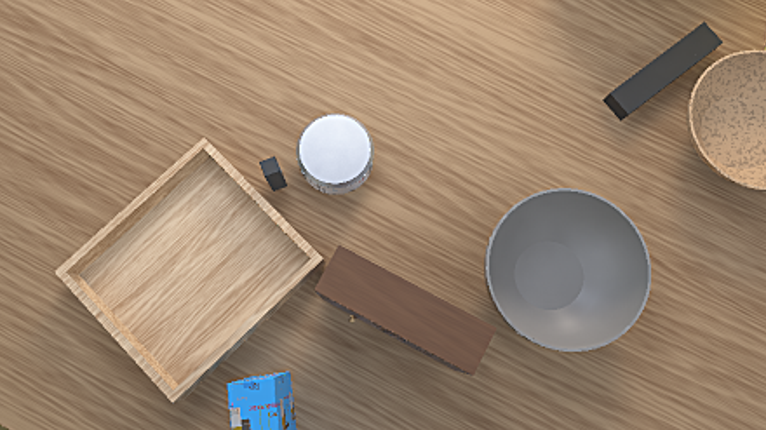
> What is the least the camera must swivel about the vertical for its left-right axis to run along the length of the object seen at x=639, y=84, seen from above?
38°
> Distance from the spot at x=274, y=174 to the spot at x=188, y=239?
4.9 inches
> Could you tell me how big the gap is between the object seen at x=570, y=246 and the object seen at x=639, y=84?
4.9 inches
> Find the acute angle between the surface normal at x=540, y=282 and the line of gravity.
0°
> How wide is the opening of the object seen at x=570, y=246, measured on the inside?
6.2 inches
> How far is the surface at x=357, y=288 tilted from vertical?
90°
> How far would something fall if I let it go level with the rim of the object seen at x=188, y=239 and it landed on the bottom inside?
1.1 inches
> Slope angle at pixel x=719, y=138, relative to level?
0°
